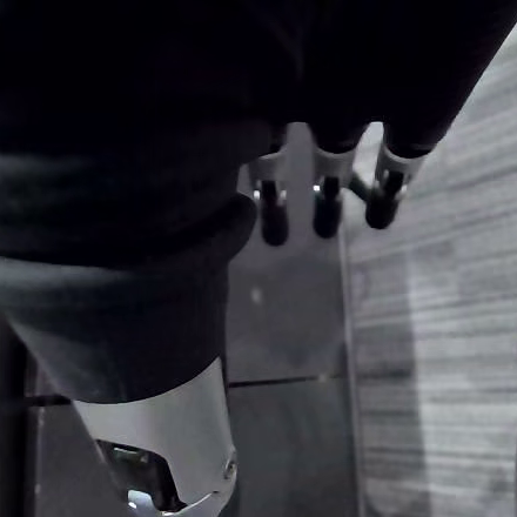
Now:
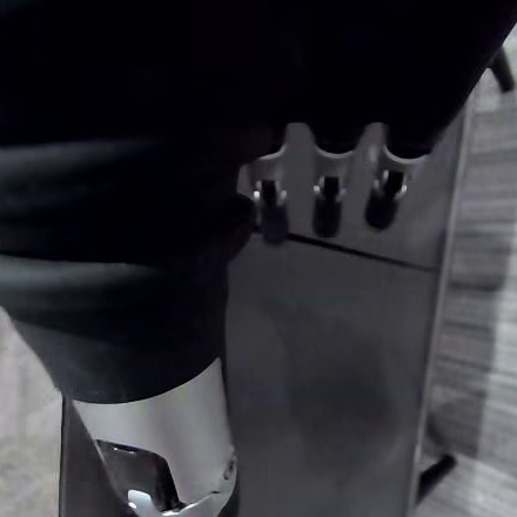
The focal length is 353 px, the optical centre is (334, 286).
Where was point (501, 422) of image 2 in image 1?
[447, 506]
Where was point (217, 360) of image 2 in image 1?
on the gripper
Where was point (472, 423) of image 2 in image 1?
[423, 515]
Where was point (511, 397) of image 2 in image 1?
[450, 478]
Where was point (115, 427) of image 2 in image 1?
on the gripper
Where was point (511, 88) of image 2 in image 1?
hidden
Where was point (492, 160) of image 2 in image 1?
[382, 262]
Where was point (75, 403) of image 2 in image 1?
on the gripper
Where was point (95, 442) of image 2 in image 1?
on the gripper
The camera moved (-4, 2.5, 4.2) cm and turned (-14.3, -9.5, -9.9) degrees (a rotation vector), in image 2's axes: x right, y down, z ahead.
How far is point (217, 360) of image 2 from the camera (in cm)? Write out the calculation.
In image 1: it moves with the camera, so can't triangulate
Estimated depth ≈ 6.8 cm
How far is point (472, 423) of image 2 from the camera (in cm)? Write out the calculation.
In image 1: (423, 515)
Lens distortion: small
Without the rotation = (423, 515) rotated by (14.3, 9.5, 9.9) degrees = (442, 428)
Shift in x = 442 - 472 = -30 px
Pixels from centre = 442 - 334 = 108 px
Depth = (focal length × move right - pixels from centre × move ahead) / shift = (353 × (-4) - 108 × 4.2) / (-30) = (-1412 - 453.6) / (-30) = -1865.6 / (-30) = 62.2 cm
